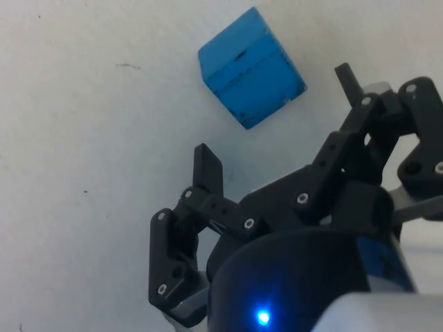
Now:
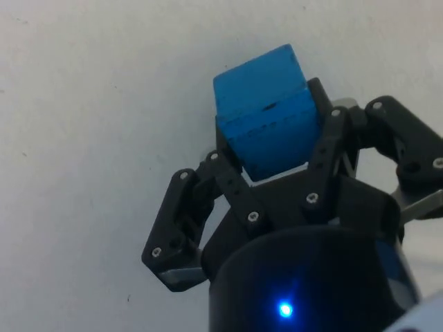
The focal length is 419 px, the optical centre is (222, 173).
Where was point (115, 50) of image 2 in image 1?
out of view
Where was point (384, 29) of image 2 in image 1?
out of view
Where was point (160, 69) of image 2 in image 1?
out of view
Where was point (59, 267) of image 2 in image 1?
out of view
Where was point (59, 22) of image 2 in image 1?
out of view
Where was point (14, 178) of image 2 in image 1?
out of view
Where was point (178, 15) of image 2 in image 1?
out of view
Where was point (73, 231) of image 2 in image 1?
out of view
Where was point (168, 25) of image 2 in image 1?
out of view
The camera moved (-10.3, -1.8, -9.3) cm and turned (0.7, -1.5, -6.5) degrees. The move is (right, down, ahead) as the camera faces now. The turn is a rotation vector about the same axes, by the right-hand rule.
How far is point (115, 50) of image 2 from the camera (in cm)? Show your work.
In image 1: out of view, so can't triangulate
Depth ≈ 36.4 cm
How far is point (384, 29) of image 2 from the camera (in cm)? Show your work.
In image 1: out of view, so can't triangulate
Depth ≈ 35.4 cm
